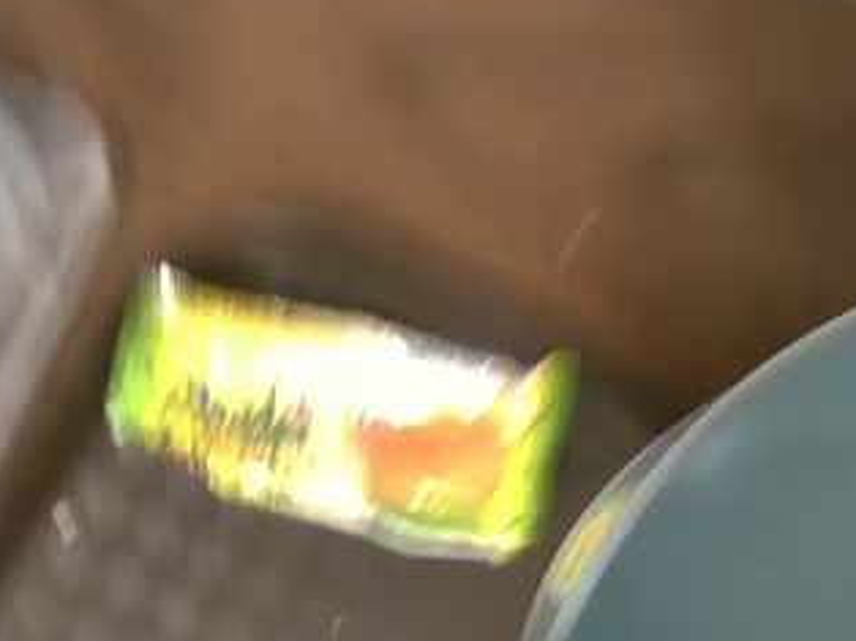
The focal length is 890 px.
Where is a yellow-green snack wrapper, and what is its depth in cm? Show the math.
Pixel: (358, 426)
Endpoints: (116, 373), (550, 466)
Span in pixels = sqrt((550 - 116)^2 + (466 - 373)^2) = 444 px
Actual span ≈ 13.0 cm
Depth = focal length * actual span / span in pixels = 890 * 13.0 / 444 = 26.1 cm
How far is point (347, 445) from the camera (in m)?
0.26
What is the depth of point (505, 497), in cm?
25.6
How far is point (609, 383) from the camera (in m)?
0.28
